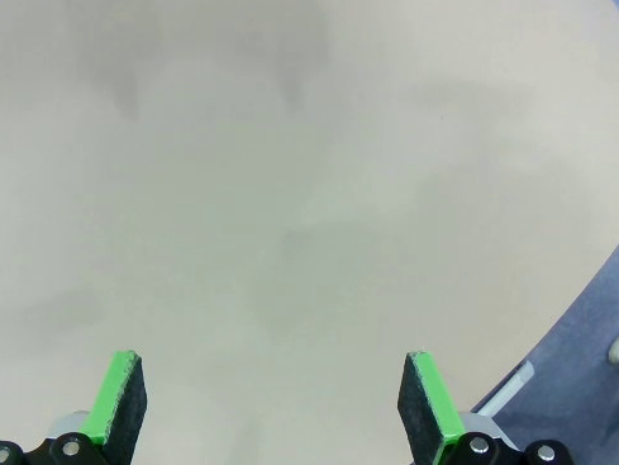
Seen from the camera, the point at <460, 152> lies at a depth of 0.30 m.
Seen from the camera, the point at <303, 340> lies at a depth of 0.30 m.
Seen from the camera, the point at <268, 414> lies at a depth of 0.31 m.
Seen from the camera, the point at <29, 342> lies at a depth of 0.27 m.
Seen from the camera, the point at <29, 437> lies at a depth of 0.28 m.
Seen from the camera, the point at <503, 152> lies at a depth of 0.30 m.
